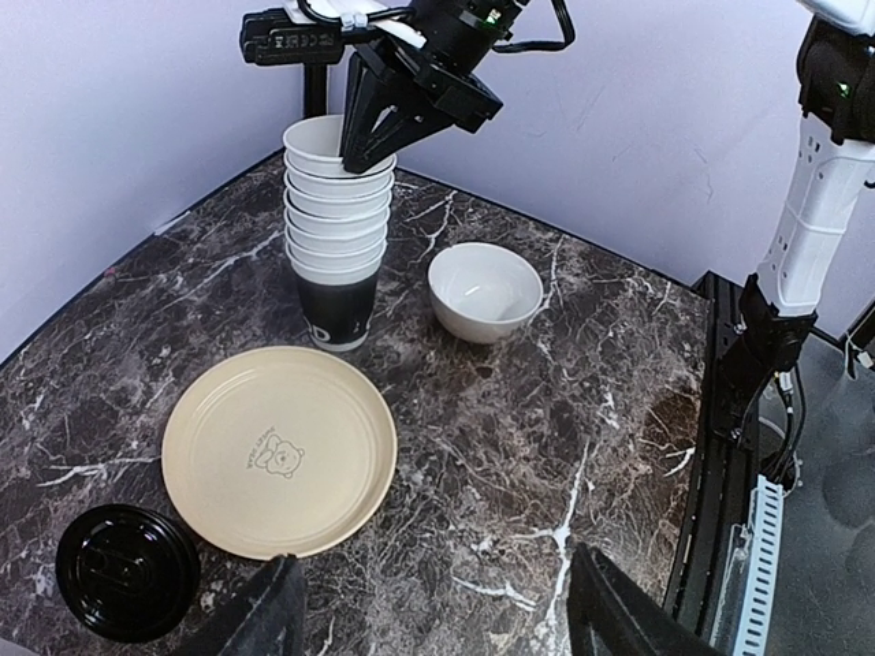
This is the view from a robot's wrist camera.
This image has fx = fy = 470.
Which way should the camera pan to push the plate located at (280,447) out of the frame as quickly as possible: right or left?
right
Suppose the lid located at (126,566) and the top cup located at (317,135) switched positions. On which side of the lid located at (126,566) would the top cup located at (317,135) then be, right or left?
left
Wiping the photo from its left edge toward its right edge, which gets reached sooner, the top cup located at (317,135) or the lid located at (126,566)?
the lid
